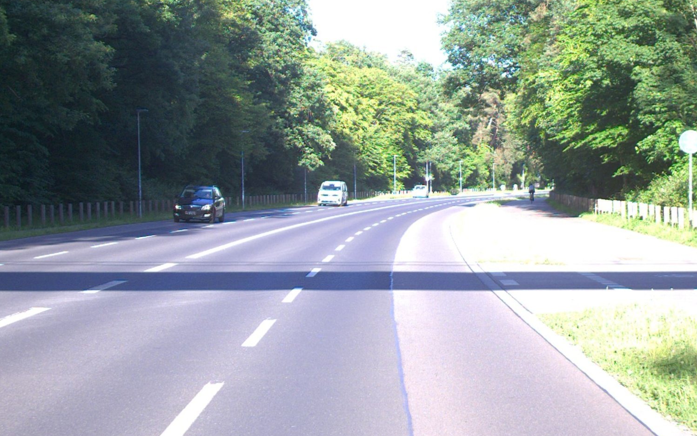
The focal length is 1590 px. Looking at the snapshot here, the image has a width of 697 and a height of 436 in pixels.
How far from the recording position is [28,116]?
217ft

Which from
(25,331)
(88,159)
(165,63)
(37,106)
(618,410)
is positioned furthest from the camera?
(88,159)

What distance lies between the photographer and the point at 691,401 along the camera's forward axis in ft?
36.3

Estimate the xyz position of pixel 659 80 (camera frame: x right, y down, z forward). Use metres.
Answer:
(11.06, -4.85, 56.42)

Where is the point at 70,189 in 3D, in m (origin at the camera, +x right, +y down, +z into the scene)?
(-13.09, -1.35, 75.55)

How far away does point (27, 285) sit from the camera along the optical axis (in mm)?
23867

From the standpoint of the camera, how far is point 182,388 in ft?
40.1

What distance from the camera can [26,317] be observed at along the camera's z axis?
1838 centimetres

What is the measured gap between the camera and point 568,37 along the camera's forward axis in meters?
74.0

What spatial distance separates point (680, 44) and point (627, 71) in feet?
9.27

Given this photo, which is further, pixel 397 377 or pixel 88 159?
pixel 88 159

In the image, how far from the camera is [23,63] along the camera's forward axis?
5534 cm

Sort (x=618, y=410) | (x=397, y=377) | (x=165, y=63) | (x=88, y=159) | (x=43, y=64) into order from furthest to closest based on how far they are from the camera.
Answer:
(x=88, y=159) > (x=165, y=63) > (x=43, y=64) > (x=397, y=377) > (x=618, y=410)

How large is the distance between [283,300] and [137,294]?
7.22ft

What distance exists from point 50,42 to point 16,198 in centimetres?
1612

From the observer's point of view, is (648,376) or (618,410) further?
(648,376)

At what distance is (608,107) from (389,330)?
48.2 m

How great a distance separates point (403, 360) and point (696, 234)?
29929 mm

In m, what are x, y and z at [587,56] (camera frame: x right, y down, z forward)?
(9.46, -6.36, 62.85)

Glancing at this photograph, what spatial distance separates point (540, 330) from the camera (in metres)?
17.5

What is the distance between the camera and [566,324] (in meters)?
18.1

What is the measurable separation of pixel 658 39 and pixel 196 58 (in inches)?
918

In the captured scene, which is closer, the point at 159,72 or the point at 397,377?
the point at 397,377
